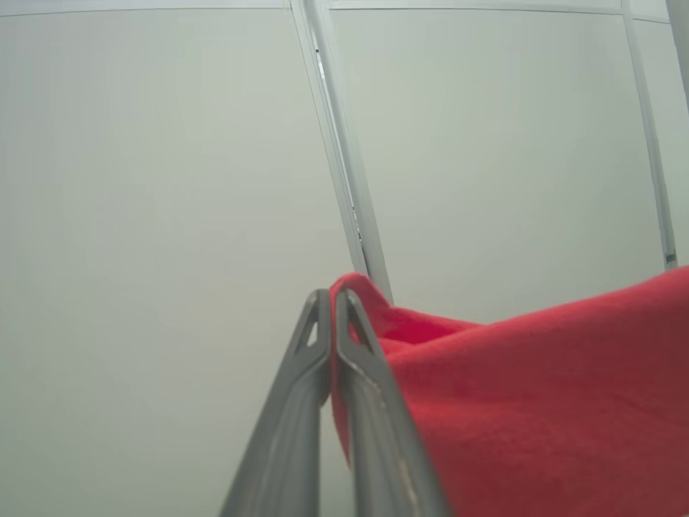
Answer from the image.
Would you say the spot at pixel [414, 291] lies more than 39 centimeters from where the camera is? Format: JSON
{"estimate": true}
What is the depth value of the spot at pixel [631, 239]? (Unit: cm) A rough figure will do. Format: JSON
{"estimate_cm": 106}
Find the distance between the spot at pixel [109, 96] and the camera. (Unit: cm) A rough figure will do. Format: JSON
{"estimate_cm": 59}
